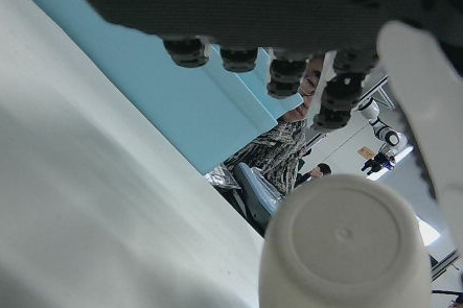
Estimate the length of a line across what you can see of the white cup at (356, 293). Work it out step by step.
Real span ≈ 6.9 cm
Endpoints: (259, 293), (429, 293)
Apparent span = 429 − 259 = 170 px
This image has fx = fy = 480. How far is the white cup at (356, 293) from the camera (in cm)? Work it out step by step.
Depth = focal length × real span / apparent span = 480 × 6.9 / 170 = 19.5 cm
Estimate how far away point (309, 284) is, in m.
0.185
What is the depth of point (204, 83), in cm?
43.5
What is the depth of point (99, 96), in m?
0.352
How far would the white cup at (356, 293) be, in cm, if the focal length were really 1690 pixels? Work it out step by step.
Depth = focal length × real span / apparent span = 1690 × 6.9 / 170 = 68.6 cm
